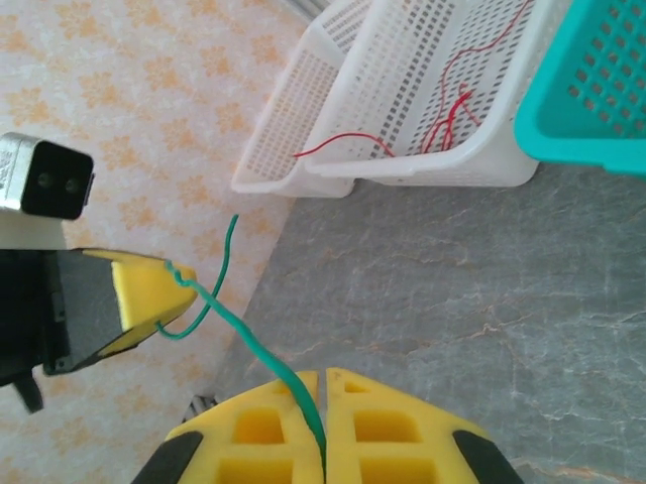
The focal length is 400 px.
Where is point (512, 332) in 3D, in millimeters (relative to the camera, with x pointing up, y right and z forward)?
(-69, 137, 289)

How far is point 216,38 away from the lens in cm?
65.9

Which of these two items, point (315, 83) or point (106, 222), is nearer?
point (106, 222)

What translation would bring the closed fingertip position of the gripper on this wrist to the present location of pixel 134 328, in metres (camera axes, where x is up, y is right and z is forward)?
(-0.009, -0.096, 0.101)

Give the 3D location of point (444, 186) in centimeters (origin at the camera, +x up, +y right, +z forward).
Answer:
(5.5, 12.3, 41.3)

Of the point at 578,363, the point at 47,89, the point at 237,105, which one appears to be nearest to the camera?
the point at 578,363

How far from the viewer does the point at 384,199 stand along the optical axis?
19.23 inches

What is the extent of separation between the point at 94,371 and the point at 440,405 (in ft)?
1.79

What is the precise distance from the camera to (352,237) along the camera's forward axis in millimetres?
509

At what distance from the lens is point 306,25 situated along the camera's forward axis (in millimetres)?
738

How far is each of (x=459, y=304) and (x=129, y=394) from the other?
566 millimetres

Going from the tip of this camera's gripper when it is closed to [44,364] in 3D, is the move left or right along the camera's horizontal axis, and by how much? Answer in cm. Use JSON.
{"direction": "left", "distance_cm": 14.5}

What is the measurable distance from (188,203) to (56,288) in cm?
47.3

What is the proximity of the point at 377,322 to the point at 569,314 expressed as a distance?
0.610 feet

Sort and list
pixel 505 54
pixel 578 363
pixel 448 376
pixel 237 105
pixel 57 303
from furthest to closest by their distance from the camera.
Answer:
pixel 237 105 > pixel 505 54 > pixel 448 376 > pixel 578 363 > pixel 57 303

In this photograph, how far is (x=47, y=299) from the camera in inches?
8.01

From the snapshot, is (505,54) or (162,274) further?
(505,54)

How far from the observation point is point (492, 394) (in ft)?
0.92

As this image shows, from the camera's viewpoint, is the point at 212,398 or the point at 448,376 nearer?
the point at 448,376

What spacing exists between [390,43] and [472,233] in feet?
0.91

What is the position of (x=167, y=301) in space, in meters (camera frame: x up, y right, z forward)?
(-0.033, -0.082, 0.202)

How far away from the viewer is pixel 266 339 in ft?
1.89

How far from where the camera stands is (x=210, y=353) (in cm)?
69.9

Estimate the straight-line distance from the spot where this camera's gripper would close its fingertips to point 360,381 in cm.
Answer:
1.4

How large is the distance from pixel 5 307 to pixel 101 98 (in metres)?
0.50

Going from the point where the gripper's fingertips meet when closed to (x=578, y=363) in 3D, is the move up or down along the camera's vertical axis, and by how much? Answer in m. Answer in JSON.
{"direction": "down", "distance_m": 0.044}

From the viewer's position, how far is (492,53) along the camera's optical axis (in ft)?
1.41
